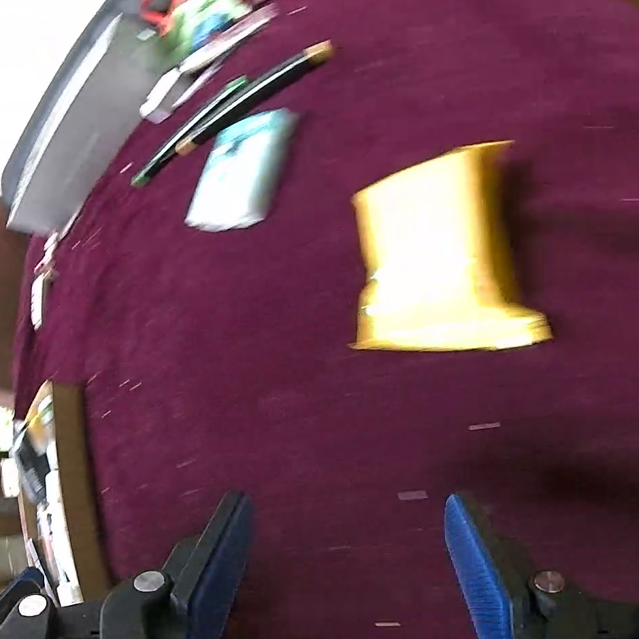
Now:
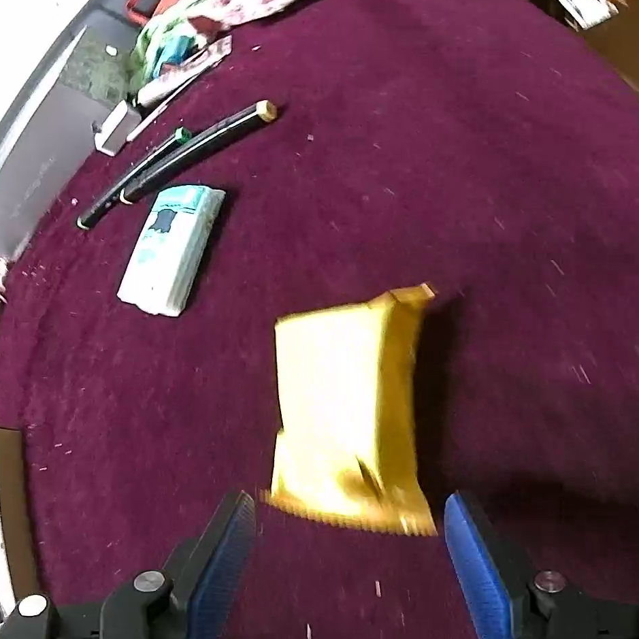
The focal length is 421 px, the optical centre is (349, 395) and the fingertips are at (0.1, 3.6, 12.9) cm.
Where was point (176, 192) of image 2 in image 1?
[246, 122]
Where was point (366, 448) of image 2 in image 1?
[462, 267]
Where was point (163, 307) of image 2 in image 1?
[243, 218]
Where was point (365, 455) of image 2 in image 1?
[461, 273]
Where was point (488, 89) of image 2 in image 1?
[520, 15]
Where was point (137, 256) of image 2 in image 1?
[209, 184]
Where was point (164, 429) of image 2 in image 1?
[243, 331]
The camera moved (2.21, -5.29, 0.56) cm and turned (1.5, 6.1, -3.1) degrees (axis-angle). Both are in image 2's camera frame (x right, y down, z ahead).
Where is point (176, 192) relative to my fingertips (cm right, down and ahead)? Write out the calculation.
Match in image 1: (246, 122)
Lens distortion: too large to triangulate
Depth ≈ 21.1 cm
Right of the camera ≈ -10.1 cm
Down from the camera ≈ -11.9 cm
Offset = (right, down, depth) - fingertips = (-10.1, -11.9, 21.1) - (0.1, 3.6, 12.9) = (-10.2, -15.5, 8.2) cm
Between the fingers? no
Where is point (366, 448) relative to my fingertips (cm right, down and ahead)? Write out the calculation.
Match in image 1: (462, 267)
Lens distortion: small
Without the rotation = (462, 267) rotated by (-1.5, -6.1, 3.1) degrees = (421, 287)
Parallax in y = 287 - 448 = -161 px
Pixels from centre = 287 - 395 = -108 px
Depth = (focal length * move down - pixels from centre * move ahead) / parallax = (421 * (-5.29) - (-108) * 0.56) / (-161) = (-2227.09 - (-60.48)) / (-161) = -2166.61 / (-161) = 13.5 cm
Right of the camera = (x - centre x) * depth / focal length = (366 - 349) * 13.5 / 421 = 0.5 cm
Down from the camera = (y - centre y) * depth / focal length = (448 - 395) * 13.5 / 421 = 1.7 cm
Offset = (right, down, depth) - fingertips = (0.5, 1.7, 13.5) - (0.1, 3.6, 12.9) = (0.4, -1.9, 0.6) cm
Between the fingers? maybe
